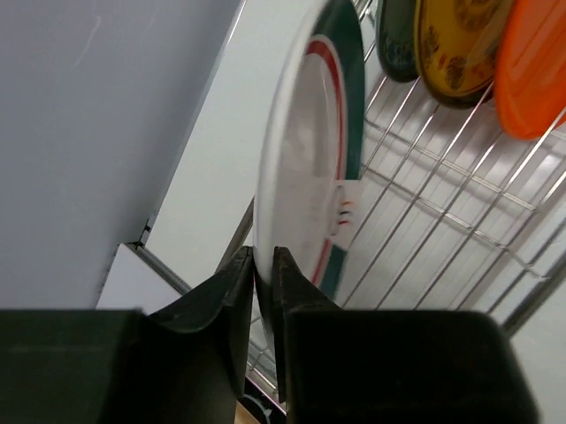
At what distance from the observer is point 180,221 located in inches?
18.74

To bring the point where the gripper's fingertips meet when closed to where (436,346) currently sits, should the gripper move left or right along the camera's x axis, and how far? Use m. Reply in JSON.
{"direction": "right", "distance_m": 0.020}

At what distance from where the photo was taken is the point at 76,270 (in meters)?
0.497

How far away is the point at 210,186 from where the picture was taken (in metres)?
0.449

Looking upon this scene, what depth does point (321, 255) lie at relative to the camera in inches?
9.06

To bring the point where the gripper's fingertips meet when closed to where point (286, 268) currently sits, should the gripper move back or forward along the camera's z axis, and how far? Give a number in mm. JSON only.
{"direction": "back", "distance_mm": 36}

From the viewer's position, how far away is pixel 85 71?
0.355 metres

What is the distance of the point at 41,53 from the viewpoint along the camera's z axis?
0.317 meters

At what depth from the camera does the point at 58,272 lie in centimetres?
47.2

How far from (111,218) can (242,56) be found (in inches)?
11.18

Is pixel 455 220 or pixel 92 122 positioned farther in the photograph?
pixel 92 122

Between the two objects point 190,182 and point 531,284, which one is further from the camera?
point 190,182

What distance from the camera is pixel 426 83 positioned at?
22.5cm

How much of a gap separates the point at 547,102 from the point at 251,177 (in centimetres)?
28.5

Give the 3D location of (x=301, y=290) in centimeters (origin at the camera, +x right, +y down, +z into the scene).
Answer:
(0.7, 2.0, 9.4)

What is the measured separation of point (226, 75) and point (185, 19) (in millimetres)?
78

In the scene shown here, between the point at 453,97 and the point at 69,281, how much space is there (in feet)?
1.721

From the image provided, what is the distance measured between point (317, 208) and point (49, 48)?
11.83 inches

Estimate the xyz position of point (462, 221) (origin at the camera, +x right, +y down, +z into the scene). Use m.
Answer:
(0.166, 0.005, 0.308)

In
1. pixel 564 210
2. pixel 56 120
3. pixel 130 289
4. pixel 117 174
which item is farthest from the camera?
pixel 130 289

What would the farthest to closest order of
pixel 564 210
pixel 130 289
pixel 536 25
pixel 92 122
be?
pixel 130 289, pixel 92 122, pixel 564 210, pixel 536 25

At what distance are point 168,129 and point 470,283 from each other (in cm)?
39.5

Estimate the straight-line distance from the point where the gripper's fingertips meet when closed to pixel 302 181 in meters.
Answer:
0.054

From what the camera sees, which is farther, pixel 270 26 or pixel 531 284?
pixel 270 26

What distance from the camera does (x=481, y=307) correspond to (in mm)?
315

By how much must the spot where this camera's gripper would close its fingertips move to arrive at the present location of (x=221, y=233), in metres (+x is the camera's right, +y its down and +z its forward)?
(-0.065, 0.007, 0.295)

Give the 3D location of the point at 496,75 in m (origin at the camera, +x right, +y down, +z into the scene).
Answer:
(0.120, -0.076, 0.186)
